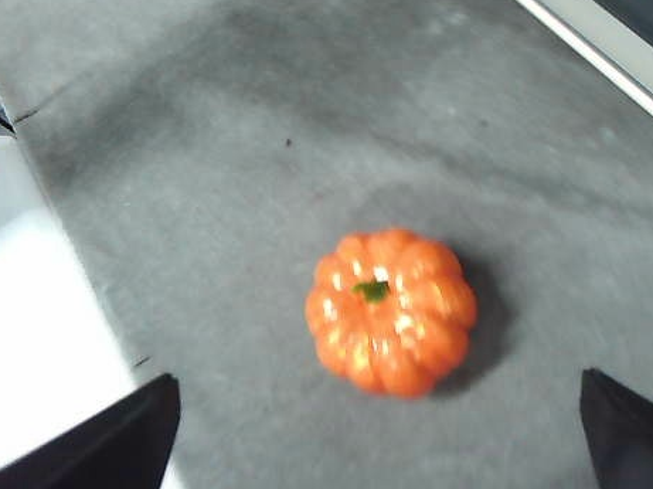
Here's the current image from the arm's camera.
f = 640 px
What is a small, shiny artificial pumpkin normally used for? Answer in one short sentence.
It is normally used as a decoration, especially in autumn or at Halloween.

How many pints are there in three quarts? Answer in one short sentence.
There are six pints in three quarts.

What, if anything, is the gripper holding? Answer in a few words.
Nothing

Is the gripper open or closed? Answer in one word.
Open

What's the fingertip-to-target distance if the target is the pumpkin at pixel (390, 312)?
17.0 cm

